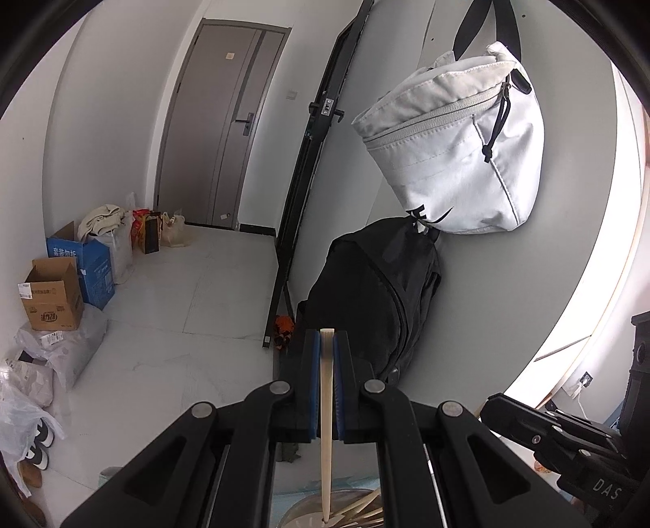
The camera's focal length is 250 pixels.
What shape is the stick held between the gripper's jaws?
Long, thin and straight
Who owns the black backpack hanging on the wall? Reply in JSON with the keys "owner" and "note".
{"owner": null, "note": "The photo can't show who owns the backpack."}
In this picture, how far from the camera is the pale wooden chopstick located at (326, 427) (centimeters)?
10.9
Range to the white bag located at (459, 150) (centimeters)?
19.5
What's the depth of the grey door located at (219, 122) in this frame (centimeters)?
172.8
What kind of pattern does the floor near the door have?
Faint marble-like veining
